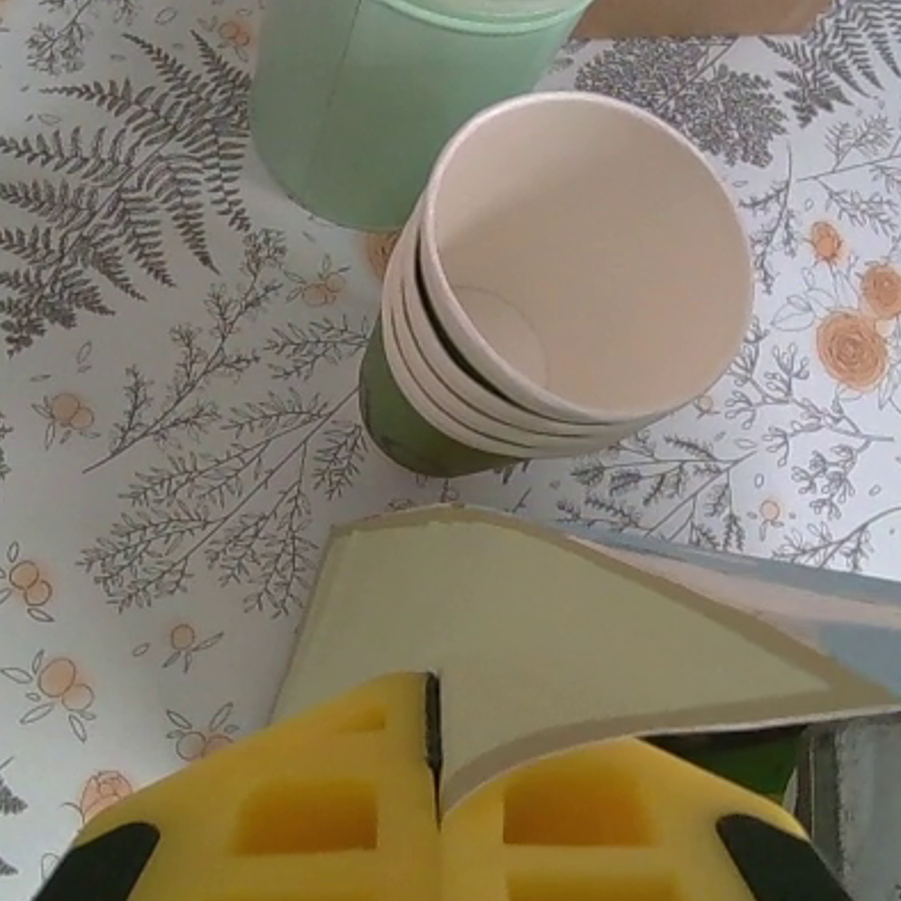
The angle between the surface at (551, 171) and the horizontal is 83 deg.
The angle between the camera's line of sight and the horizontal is 70 deg.
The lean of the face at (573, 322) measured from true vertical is 5 deg.
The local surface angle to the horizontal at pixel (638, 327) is 88 deg.
